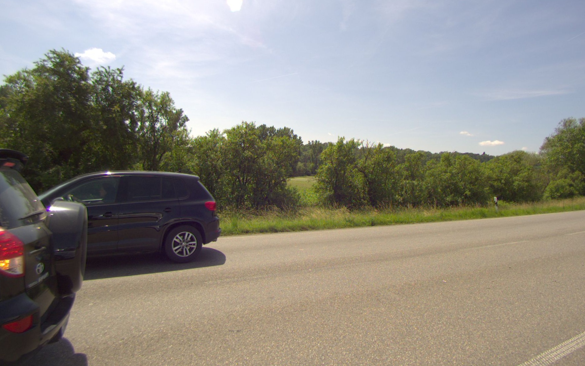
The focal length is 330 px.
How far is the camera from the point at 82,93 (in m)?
14.2

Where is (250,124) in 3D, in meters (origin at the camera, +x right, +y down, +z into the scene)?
(-2.51, -3.33, 19.29)

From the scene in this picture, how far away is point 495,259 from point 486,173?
84.1 feet

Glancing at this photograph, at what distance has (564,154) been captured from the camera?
2410 inches

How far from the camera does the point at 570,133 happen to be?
62.7m

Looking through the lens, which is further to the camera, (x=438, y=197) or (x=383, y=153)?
(x=438, y=197)

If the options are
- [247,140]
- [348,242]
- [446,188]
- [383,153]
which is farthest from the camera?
[446,188]

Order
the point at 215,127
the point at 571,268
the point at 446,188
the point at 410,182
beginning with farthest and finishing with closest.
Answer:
the point at 446,188
the point at 410,182
the point at 215,127
the point at 571,268

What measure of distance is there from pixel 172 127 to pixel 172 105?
3.82 feet

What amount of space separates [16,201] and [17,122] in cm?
1692

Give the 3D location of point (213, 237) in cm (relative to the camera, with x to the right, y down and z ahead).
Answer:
(-151, 98, 616)

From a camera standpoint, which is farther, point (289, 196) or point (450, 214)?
point (289, 196)

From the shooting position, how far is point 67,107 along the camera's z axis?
44.9ft

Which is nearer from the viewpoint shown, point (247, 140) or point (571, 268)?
point (571, 268)

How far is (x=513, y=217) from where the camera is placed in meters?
15.1

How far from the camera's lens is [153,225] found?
5.71 metres

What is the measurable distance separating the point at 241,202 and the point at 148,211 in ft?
5.93

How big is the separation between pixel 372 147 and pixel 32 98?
61.1 ft

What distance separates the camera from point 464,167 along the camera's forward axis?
101 feet

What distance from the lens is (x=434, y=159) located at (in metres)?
30.3

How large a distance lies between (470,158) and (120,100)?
87.6 feet

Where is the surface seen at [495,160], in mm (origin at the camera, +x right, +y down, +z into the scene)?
(24624, -2664, 39941)

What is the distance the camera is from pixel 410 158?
86.2ft
